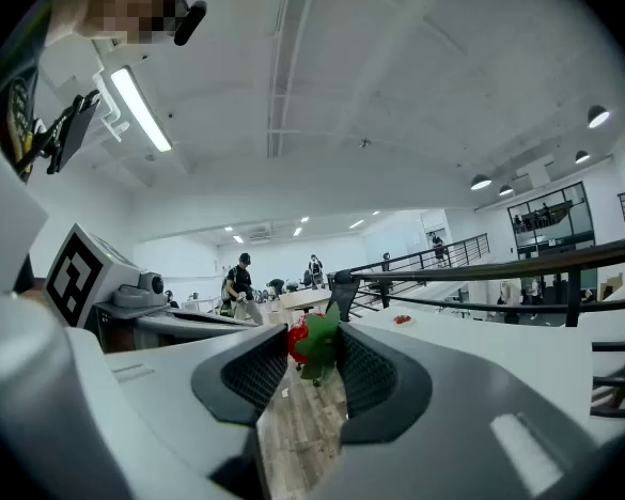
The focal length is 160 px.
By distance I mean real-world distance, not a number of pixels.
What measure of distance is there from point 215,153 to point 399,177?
4.148 meters

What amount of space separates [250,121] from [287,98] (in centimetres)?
67.8

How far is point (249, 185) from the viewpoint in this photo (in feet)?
8.952

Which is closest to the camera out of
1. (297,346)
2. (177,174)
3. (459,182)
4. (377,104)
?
(297,346)

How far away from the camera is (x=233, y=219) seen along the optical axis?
262.9 centimetres

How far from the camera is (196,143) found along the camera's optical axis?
2049mm

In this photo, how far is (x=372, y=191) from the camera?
3374mm

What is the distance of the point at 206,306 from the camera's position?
505.7 centimetres

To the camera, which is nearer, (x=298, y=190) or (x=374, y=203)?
(x=298, y=190)

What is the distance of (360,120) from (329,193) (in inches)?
59.83

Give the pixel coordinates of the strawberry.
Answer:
[300,342]

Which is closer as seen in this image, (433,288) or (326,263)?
(433,288)

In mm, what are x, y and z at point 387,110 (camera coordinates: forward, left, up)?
(2142, -1319, 2473)

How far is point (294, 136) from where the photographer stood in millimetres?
2606

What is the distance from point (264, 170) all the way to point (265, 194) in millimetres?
507

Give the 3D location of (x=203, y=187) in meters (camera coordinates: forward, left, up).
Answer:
(2.509, 1.996, 1.134)

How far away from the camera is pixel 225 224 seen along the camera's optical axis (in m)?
2.601

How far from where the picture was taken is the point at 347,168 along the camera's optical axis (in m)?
3.223
